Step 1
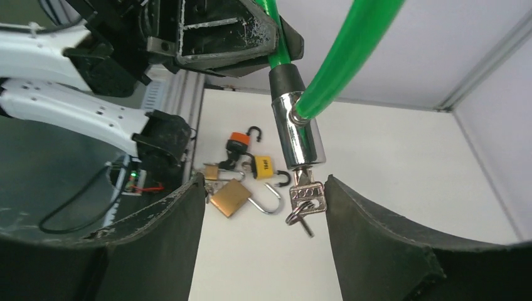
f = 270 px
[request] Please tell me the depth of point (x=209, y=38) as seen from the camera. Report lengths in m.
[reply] 0.185 meters
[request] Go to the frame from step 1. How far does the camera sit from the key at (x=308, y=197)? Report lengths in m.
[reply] 0.138 meters
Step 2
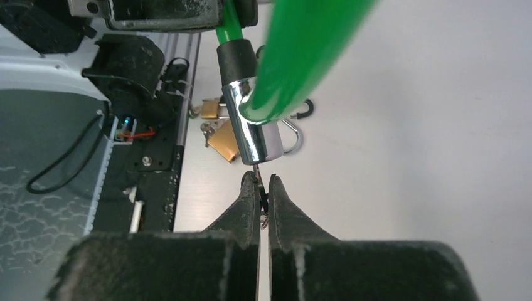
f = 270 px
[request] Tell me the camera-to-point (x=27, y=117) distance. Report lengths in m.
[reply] 0.478 meters
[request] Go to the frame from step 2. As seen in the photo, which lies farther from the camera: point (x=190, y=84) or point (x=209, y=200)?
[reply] point (x=190, y=84)
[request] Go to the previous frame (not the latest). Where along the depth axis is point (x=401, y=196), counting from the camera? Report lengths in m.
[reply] 0.591 meters
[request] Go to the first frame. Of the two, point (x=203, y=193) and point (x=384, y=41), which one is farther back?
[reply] point (x=384, y=41)
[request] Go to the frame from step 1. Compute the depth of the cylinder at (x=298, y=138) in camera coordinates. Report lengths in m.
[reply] 0.137 meters
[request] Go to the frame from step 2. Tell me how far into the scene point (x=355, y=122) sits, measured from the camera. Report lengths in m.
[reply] 0.409 meters
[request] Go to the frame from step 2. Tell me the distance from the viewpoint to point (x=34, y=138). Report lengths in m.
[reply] 0.458 meters
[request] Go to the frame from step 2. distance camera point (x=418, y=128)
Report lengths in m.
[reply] 0.394 meters
